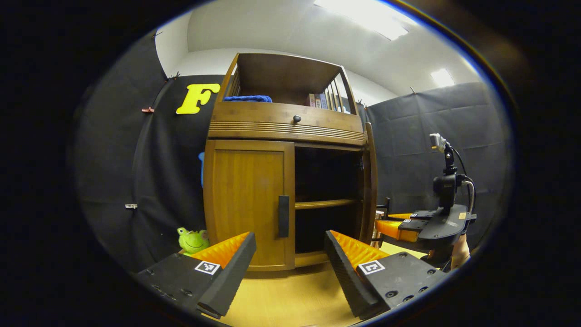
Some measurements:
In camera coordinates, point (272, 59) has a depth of 60.5 cm.
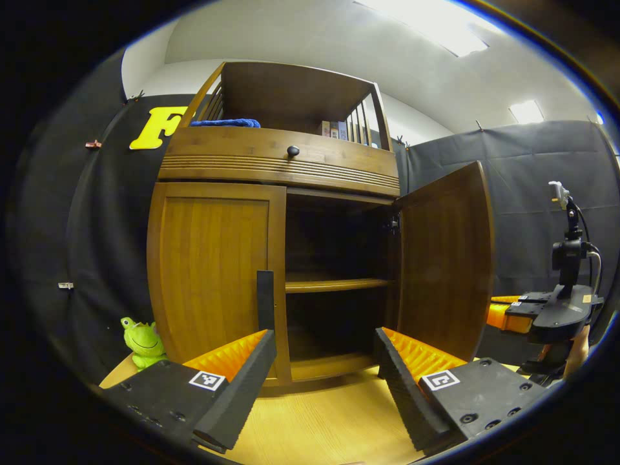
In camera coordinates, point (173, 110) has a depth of 73.1 cm.
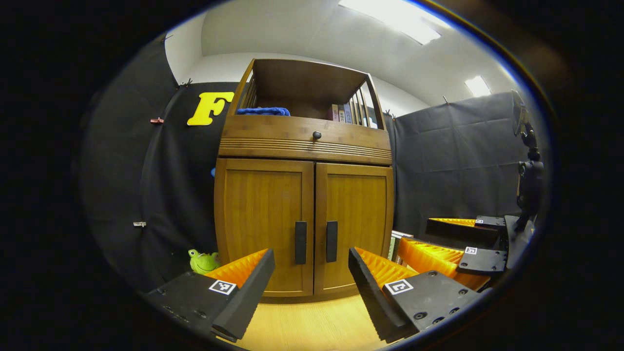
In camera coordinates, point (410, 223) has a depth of 106.2 cm.
